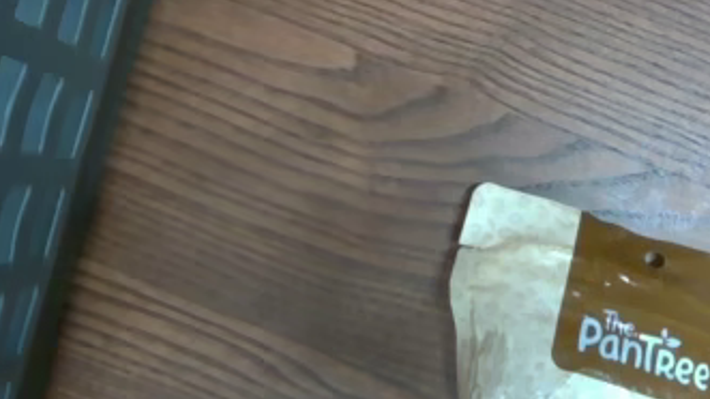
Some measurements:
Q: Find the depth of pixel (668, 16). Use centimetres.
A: 27.5 cm
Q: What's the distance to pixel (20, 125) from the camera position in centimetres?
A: 22.6 cm
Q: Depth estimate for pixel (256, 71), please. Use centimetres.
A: 30.4 cm
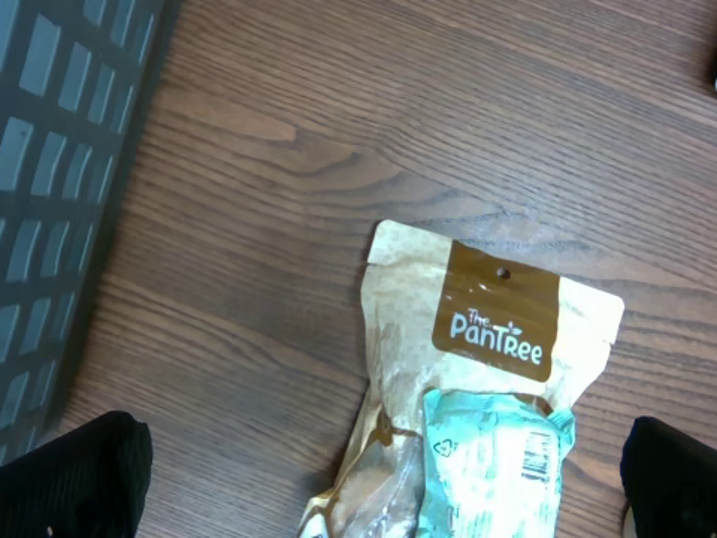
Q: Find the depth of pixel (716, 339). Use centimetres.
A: 28.1 cm
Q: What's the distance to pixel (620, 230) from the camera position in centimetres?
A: 28.2 cm
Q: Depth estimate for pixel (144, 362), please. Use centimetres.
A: 29.8 cm
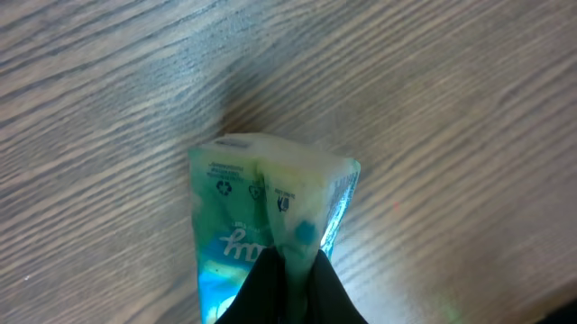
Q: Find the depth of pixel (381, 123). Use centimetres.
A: 17.2 cm
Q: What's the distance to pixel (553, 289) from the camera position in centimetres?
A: 23.8 cm
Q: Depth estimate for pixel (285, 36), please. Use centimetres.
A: 15.0 cm
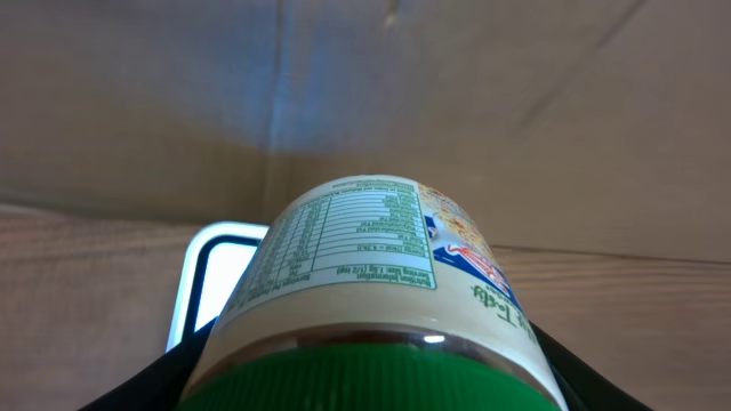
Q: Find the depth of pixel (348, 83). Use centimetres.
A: 18.6 cm
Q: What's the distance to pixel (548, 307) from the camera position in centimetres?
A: 36.9 cm
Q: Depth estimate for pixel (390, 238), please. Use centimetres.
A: 7.5 cm
